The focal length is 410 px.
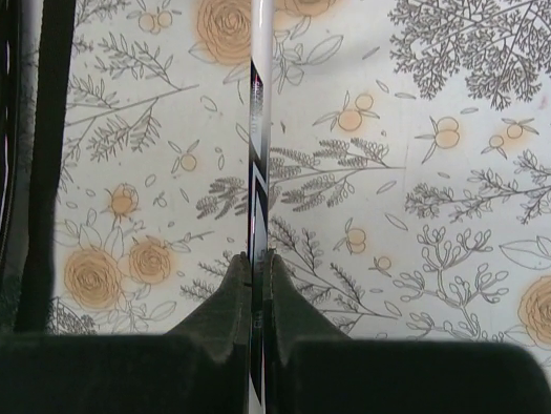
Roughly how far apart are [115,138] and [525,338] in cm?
24.4

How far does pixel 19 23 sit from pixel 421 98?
0.22m

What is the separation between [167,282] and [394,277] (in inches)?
5.06

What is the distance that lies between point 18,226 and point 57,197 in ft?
0.12

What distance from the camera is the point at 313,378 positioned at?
3.2cm

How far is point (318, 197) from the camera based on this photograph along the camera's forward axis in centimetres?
21.8

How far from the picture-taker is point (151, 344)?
0.110 feet

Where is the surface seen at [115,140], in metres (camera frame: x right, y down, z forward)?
(-0.091, -0.038, 0.232)

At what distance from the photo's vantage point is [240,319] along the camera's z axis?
0.09m

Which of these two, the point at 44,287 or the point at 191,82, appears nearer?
the point at 191,82

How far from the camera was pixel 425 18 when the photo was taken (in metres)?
0.20

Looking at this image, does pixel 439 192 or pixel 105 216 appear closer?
pixel 439 192

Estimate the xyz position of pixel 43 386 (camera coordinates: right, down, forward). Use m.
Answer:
(-0.018, 0.014, 0.031)

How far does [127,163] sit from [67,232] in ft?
0.20

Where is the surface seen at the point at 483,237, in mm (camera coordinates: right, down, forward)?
(104, 15, 207)

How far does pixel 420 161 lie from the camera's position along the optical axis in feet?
0.68

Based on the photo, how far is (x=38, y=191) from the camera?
244 mm

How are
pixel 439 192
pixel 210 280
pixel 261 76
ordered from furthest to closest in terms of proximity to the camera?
pixel 210 280 → pixel 439 192 → pixel 261 76

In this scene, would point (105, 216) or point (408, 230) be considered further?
point (105, 216)

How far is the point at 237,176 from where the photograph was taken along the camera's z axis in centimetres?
22.3

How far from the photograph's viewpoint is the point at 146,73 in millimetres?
222

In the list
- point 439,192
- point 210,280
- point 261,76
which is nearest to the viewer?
point 261,76

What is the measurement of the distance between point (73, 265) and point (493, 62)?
25.5cm
